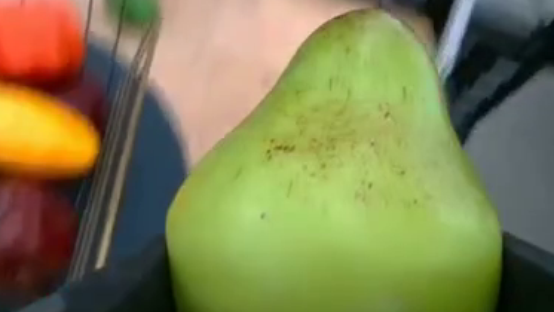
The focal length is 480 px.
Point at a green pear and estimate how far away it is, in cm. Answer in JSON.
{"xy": [334, 229], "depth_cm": 8.2}
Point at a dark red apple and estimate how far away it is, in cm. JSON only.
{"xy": [11, 228], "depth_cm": 29.8}
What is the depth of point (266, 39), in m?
0.59
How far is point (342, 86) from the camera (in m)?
0.10
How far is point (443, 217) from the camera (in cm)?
8.7
